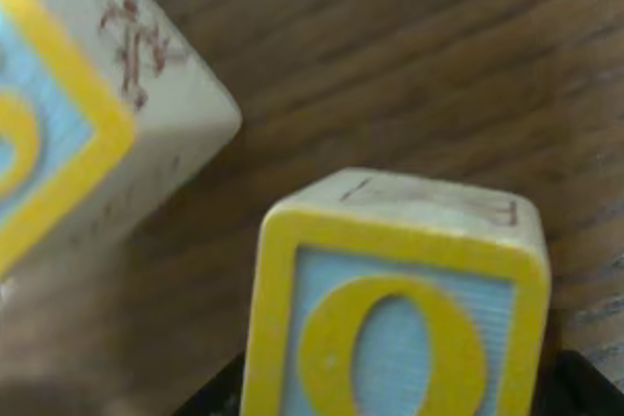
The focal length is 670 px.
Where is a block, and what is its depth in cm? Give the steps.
Location: (400, 303)
Endpoints: (252, 313), (536, 361)
Span in pixels = √((536 - 252)² + (361 - 313)²) = 288 px
Physical span ≈ 2.9 cm
Depth = focal length · physical span / span in pixels = 670 · 2.9 / 288 = 6.7 cm
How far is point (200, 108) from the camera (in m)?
0.088
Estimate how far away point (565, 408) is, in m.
0.077
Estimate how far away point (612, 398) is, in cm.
7.7
